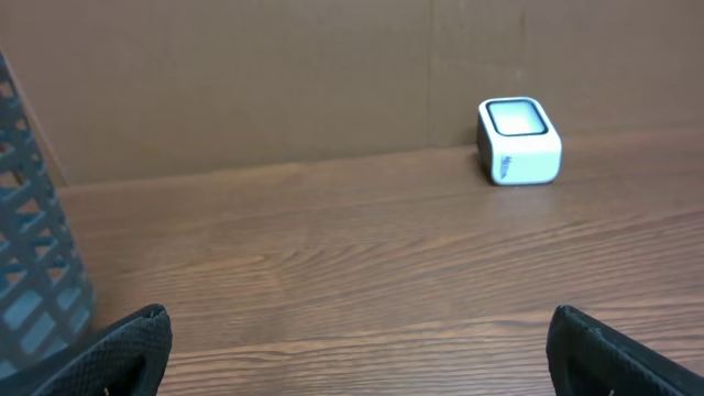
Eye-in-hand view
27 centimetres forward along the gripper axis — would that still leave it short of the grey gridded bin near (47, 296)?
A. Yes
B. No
B
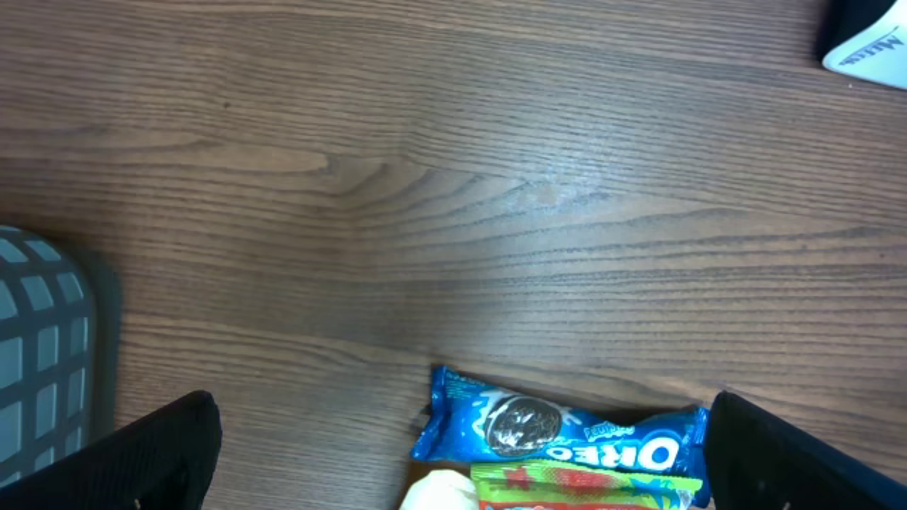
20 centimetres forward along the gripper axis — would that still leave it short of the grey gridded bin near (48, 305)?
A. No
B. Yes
A
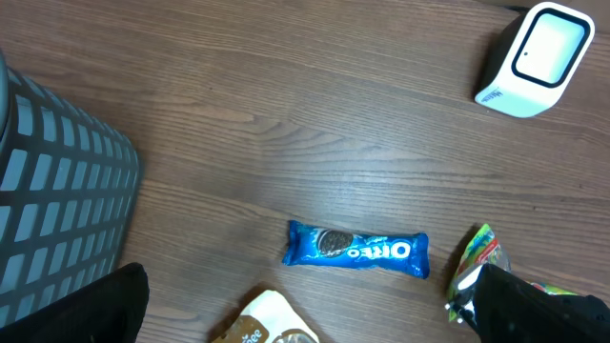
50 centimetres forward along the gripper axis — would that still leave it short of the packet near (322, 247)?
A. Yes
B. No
B
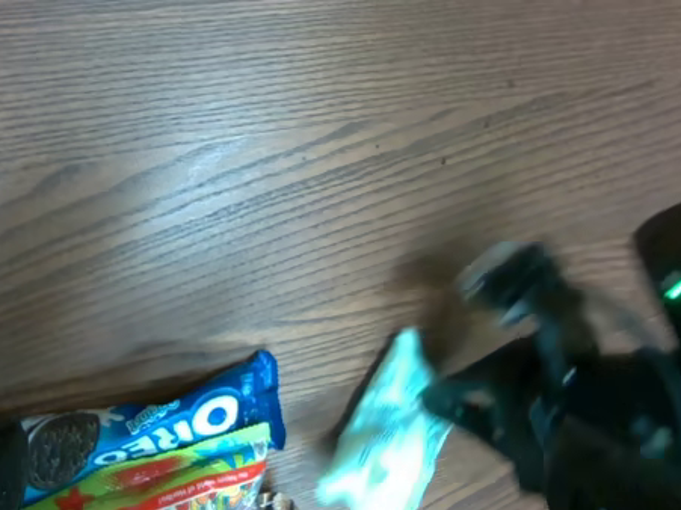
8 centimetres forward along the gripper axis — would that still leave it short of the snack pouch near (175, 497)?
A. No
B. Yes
B
